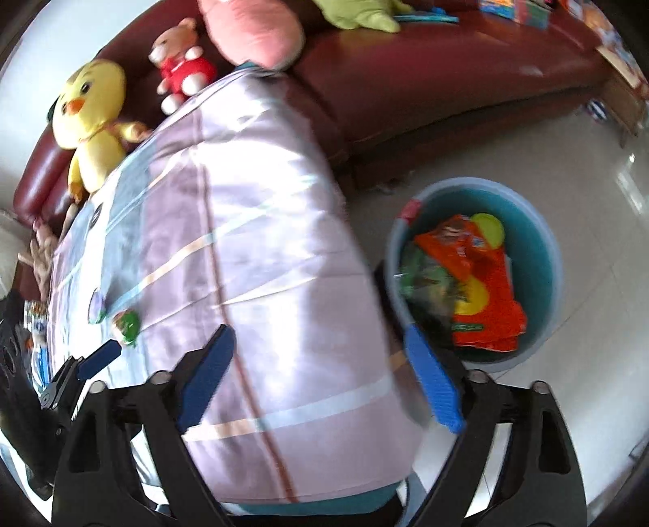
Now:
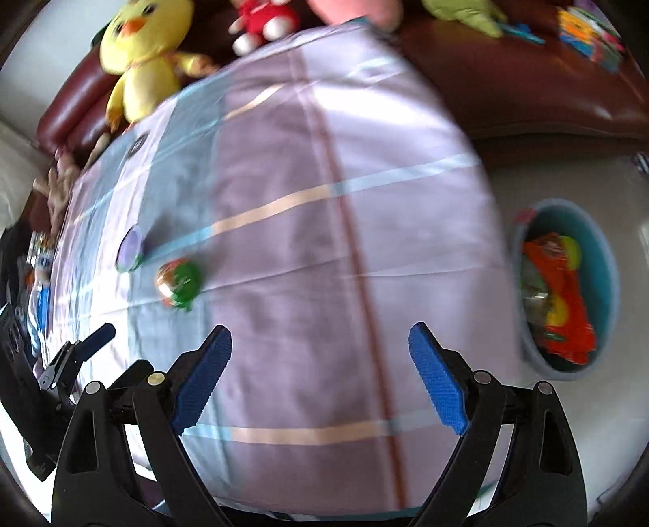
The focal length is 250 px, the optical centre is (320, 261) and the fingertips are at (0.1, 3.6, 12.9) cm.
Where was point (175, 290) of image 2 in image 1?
[123, 333]
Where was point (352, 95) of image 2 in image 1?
[225, 147]
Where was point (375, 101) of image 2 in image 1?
[239, 149]
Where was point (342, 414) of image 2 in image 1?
[226, 413]
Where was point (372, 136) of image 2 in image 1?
[237, 183]
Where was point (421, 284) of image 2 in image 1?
[264, 304]
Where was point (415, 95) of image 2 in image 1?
[270, 132]
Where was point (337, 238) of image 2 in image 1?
[209, 277]
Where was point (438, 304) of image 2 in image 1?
[276, 319]
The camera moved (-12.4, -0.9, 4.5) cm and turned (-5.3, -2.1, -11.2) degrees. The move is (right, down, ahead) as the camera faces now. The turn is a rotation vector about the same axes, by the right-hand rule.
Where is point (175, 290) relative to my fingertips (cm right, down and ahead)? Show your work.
Same point in image 1: (123, 333)
Lens distortion: too large to triangulate
Estimated depth ≈ 21.9 cm
Right of the camera ≈ -14.6 cm
Down from the camera ≈ 2.9 cm
From the fingertips = (right, down, depth) − fingertips = (-14.6, 2.9, 21.9) − (0.1, 3.6, 12.9) = (-14.7, -0.7, 9.0) cm
Between the fingers? no
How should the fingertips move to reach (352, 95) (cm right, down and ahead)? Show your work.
Same point in image 1: (225, 147)
Lens distortion: too large to triangulate
Estimated depth ≈ 24.1 cm
Right of the camera ≈ 3.7 cm
Down from the camera ≈ -19.2 cm
From the fingertips = (right, down, depth) − fingertips = (3.7, -19.2, 24.1) − (0.1, 3.6, 12.9) = (3.6, -22.8, 11.2) cm
Between the fingers? no
